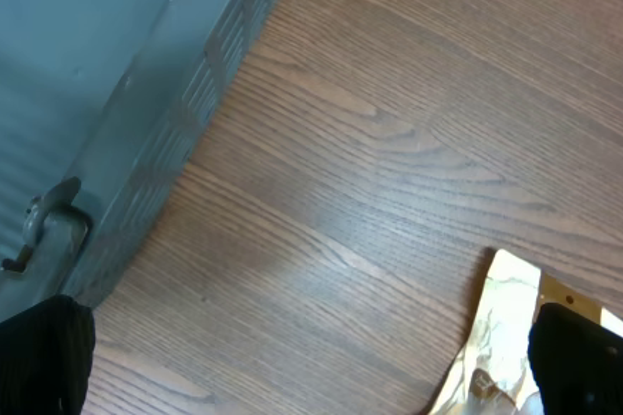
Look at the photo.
Operator: left or right of the jaws: the grey basket located at column 57, row 19
Robot: left
Operator: Along the line the hand is pointing, how far ahead of the fingertips does the grey basket located at column 57, row 19 lie in millimeters?
Robot: 337 mm
